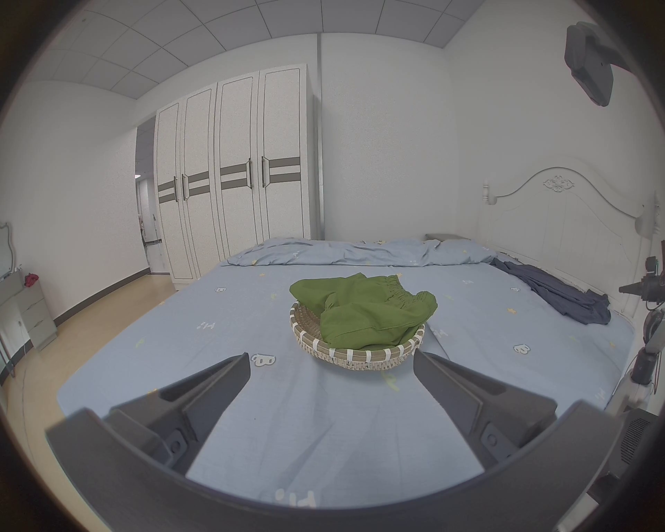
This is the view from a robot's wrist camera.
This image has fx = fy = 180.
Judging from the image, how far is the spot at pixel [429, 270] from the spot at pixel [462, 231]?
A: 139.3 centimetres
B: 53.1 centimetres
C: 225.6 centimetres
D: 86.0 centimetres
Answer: A
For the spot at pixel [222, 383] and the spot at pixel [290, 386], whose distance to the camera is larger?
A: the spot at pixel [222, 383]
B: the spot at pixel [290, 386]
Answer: B
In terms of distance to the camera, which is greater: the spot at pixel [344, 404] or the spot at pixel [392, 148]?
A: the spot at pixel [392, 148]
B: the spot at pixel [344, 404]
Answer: A
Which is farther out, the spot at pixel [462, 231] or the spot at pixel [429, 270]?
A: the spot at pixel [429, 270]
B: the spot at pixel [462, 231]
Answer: B
